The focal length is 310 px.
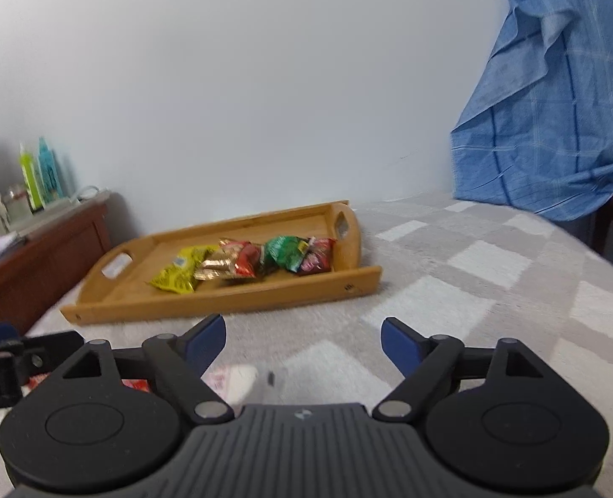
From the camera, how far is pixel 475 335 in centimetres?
21.3

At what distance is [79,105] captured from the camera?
59.7cm

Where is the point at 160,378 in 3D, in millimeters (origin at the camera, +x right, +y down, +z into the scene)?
(-38, 34, 71)

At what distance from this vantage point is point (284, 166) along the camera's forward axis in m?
0.651

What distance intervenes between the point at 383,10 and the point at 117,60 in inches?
24.10

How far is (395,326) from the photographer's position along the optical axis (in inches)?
4.57

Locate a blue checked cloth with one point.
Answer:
(561, 109)

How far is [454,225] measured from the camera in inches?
16.43

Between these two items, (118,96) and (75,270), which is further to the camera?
(118,96)

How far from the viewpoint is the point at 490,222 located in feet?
1.349

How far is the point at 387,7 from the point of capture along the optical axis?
0.490 m

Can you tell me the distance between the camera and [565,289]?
234mm

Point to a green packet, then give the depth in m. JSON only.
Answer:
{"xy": [284, 253], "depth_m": 0.326}

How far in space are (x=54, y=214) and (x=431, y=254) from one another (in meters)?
0.671

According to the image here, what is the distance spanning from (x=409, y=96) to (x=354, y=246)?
0.435 metres

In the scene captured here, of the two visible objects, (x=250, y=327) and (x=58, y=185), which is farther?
(x=58, y=185)

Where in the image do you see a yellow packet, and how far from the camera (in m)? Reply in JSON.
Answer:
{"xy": [176, 272], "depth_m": 0.356}

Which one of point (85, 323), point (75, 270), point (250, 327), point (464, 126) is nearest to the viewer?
point (250, 327)

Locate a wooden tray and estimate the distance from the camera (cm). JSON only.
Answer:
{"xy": [282, 295], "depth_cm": 28.4}

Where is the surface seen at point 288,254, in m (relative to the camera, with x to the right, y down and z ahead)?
(-0.018, 0.006, 0.326)

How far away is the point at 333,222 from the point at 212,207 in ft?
1.202

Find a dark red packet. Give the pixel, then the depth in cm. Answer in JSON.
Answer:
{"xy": [319, 257], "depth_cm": 32.5}

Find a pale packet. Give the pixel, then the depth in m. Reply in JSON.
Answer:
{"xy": [228, 379], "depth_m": 0.196}
